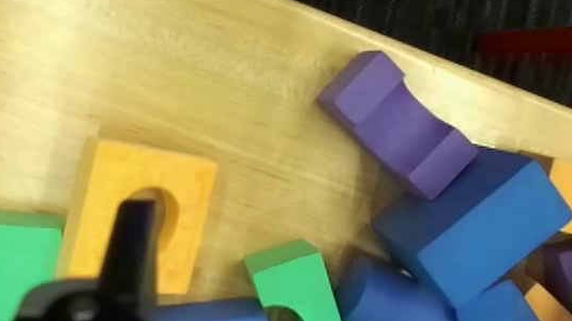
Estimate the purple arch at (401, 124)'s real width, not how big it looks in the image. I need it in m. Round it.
Around 0.04 m, I'd say.
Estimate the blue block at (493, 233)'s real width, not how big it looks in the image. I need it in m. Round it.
Around 0.05 m, I'd say.
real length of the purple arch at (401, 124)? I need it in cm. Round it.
I'd say 8 cm.
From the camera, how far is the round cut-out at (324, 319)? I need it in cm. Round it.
Looks like 42 cm.
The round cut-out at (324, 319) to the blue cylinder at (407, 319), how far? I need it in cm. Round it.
Close to 4 cm.
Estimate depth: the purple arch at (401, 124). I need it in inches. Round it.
Maybe 17 in.
